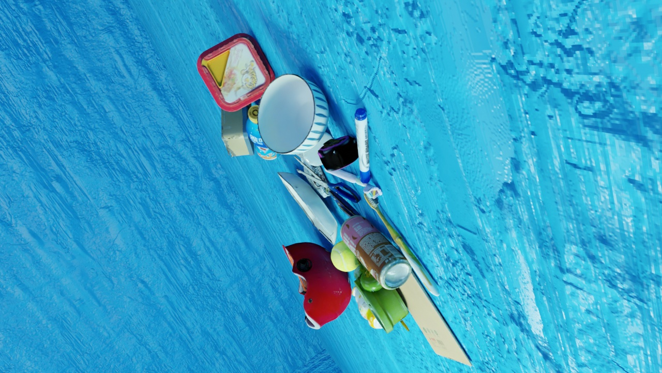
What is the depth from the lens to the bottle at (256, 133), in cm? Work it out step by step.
Edge pixels: (251, 105), (271, 160)
True span across the view ≈ 12.0 cm
Apparent span = √((271 - 251)² + (160 - 105)²) = 59 px
Focal length ≈ 470 px
Distance = focal length × true span / apparent span = 470 × 12.0 / 59 = 95.6 cm
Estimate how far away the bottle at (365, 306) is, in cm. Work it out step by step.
Edge pixels: (353, 288), (378, 329)
True span across the view ≈ 10.6 cm
Apparent span = √((378 - 353)² + (329 - 288)²) = 48 px
Distance = focal length × true span / apparent span = 470 × 10.6 / 48 = 103.8 cm
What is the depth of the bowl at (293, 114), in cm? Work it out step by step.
Edge pixels: (293, 74), (293, 154)
True span across the view ≈ 11.9 cm
Apparent span = 154 - 74 = 80 px
Distance = focal length × true span / apparent span = 470 × 11.9 / 80 = 69.9 cm
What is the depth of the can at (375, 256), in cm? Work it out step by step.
Edge pixels: (347, 219), (404, 283)
True span across the view ≈ 14.1 cm
Apparent span = √((404 - 347)² + (283 - 219)²) = 86 px
Distance = focal length × true span / apparent span = 470 × 14.1 / 86 = 77.1 cm
